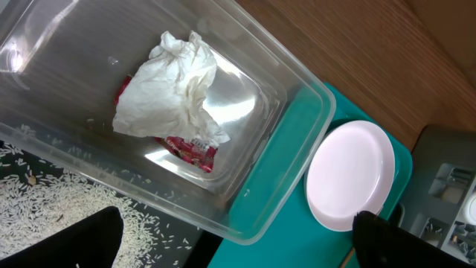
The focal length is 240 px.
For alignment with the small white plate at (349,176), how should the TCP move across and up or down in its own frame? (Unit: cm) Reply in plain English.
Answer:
Move 19.1 cm to the right and 17.6 cm down.
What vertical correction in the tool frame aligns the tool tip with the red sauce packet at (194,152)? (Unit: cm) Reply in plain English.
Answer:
The gripper's vertical error to the red sauce packet at (194,152), expressed in its own frame, is 6.7 cm down.
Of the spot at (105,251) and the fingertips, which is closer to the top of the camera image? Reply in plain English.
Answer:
The fingertips are closer to the top edge than the spot at (105,251).
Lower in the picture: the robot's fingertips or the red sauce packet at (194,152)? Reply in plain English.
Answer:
The robot's fingertips are lower in the picture.
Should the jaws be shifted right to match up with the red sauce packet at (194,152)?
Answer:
no
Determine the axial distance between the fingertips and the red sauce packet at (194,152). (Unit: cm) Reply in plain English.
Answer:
16.7 cm more.
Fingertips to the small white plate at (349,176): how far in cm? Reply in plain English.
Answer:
37.6 cm in a straight line.
